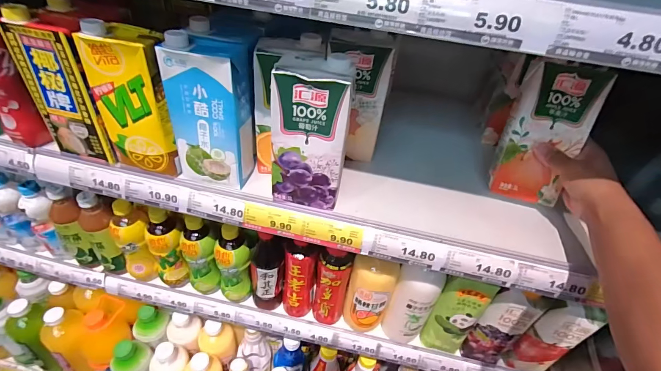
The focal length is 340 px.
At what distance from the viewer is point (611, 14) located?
26.8cm

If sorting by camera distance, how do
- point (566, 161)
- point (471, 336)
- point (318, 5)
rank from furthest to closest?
point (471, 336)
point (566, 161)
point (318, 5)

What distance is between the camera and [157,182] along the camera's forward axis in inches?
19.93

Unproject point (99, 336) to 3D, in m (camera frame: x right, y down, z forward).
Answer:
(-0.572, 0.373, 0.829)

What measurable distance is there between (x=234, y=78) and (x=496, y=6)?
0.280 meters

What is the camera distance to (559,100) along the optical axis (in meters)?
0.471

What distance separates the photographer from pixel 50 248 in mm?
703

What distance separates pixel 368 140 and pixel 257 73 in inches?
8.41

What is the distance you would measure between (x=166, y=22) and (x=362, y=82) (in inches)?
15.59

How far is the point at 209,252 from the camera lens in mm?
634

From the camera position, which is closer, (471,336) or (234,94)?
(234,94)

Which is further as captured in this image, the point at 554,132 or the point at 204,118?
the point at 554,132

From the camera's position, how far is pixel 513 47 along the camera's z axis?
289 mm

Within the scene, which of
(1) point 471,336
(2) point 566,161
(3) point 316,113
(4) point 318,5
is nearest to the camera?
(4) point 318,5

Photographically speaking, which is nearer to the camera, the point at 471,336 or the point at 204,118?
the point at 204,118

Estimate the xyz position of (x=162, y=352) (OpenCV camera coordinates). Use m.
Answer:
(-0.385, 0.383, 0.769)

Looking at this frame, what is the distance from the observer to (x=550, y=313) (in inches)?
21.69

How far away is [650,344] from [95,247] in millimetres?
835

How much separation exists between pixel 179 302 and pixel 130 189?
0.319 m

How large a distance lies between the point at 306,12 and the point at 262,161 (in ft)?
0.851

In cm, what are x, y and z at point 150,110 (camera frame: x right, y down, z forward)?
(-23.3, -9.7, 43.6)

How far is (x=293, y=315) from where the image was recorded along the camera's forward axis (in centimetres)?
69.9

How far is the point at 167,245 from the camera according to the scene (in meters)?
0.626
